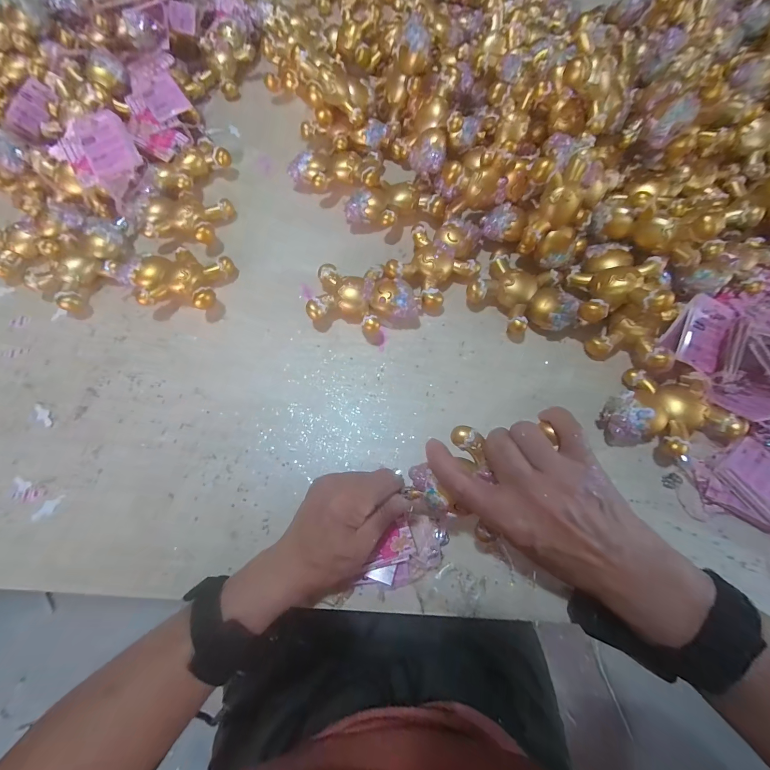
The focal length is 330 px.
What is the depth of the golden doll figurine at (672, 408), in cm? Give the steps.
Edges: (596, 420), (748, 427)
Real size ≈ 14.1 cm
Size in the image = sqrt((748 - 596)^2 + (427 - 420)^2) = 152 px
Depth = focal length * real size / size in the image = 330 * 14.1 / 152 = 30.6 cm
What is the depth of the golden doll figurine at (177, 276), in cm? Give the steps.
Edges: (131, 268), (236, 277)
Real size ≈ 11.6 cm
Size in the image = sqrt((236 - 131)^2 + (277 - 268)^2) = 105 px
Depth = focal length * real size / size in the image = 330 * 11.6 / 105 = 36.5 cm
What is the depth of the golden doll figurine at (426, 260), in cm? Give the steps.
Edges: (478, 230), (417, 296)
Real size ≈ 10.1 cm
Size in the image = sqrt((478 - 417)^2 + (296 - 230)^2) = 90 px
Depth = focal length * real size / size in the image = 330 * 10.1 / 90 = 37.0 cm
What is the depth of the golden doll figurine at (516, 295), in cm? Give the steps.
Edges: (490, 260), (577, 323)
Real size ≈ 11.5 cm
Size in the image = sqrt((577 - 490)^2 + (323 - 260)^2) = 107 px
Depth = focal length * real size / size in the image = 330 * 11.5 / 107 = 35.5 cm
